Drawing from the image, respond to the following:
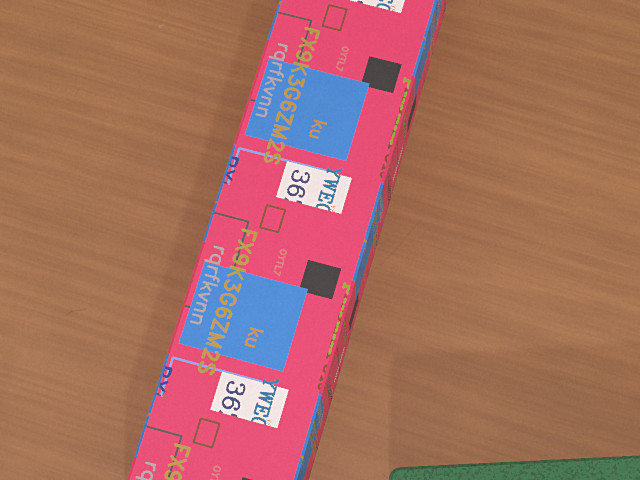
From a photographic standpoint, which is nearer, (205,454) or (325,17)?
(205,454)

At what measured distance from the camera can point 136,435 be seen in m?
0.585

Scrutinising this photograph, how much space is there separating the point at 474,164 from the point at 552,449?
9.0cm

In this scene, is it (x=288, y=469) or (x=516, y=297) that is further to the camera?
(x=516, y=297)

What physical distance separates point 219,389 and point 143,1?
14.1cm

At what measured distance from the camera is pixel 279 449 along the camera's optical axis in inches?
21.50

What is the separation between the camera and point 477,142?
60.9 cm

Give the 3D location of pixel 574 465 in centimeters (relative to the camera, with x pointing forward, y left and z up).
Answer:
(54.9, -7.0, -6.2)

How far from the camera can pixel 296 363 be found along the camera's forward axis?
0.553 metres

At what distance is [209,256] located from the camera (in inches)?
22.19

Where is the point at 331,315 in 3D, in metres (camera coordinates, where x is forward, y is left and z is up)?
(0.557, -0.003, -0.021)

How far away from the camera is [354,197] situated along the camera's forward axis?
1.862 ft

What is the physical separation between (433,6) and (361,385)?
0.370 ft

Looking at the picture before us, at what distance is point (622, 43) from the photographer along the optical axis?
61.7 cm

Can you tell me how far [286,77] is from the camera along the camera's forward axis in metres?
0.579

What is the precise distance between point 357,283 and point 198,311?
46 millimetres

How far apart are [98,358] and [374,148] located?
10.3cm

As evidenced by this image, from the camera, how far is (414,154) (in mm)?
608

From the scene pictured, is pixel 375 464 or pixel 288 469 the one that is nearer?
pixel 288 469

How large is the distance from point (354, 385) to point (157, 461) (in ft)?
0.230

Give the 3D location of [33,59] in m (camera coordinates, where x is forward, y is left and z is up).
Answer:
(0.622, 0.089, 0.056)
